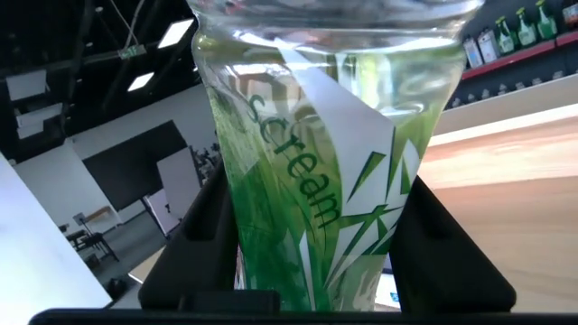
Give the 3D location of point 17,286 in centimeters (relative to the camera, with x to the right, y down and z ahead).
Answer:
(-278.0, 125.3, 302.9)

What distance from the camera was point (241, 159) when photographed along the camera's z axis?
0.077 meters

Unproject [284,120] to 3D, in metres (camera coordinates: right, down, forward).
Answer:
(-0.001, -0.010, 0.068)

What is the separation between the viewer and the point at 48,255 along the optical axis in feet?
10.875

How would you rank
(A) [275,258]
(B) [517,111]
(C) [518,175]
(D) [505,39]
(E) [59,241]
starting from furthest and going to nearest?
(E) [59,241]
(D) [505,39]
(C) [518,175]
(B) [517,111]
(A) [275,258]

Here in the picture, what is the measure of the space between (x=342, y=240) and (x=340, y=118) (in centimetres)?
3.5

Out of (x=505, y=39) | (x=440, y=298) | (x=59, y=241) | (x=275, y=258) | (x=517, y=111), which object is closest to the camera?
(x=440, y=298)

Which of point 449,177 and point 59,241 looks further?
point 59,241

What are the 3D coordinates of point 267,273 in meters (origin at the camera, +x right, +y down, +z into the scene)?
(-0.007, 0.034, 0.093)

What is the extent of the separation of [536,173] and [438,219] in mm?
656

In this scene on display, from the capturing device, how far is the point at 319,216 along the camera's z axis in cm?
7.8

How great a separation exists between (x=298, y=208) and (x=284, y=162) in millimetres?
13

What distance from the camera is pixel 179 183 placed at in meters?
1.406

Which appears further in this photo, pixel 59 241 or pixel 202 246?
pixel 59 241

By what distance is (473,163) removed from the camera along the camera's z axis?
64.2 centimetres

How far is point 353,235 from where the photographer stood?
3.22 inches

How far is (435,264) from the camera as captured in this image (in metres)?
0.072

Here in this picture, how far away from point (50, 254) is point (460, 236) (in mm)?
4379

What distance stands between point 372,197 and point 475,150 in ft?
2.169

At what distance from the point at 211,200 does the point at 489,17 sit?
214.3 cm

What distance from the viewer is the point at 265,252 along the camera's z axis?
0.088 meters

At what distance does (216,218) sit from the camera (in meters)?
0.088

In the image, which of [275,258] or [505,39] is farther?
[505,39]
